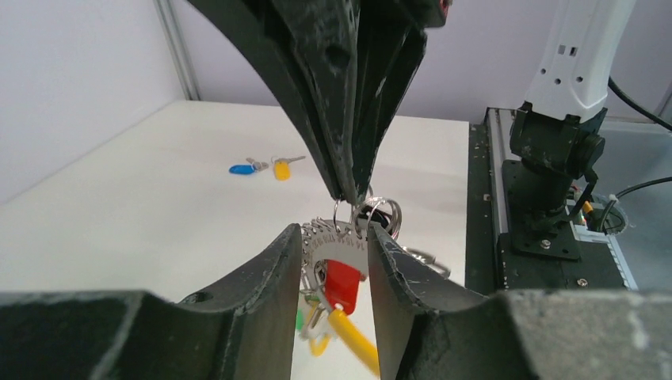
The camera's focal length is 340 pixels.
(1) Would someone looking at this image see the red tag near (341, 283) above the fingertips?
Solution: no
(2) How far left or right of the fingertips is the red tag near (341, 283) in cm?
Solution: right 0.4
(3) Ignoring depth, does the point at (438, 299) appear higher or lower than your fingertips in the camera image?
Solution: lower
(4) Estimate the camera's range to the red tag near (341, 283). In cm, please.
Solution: 19.7
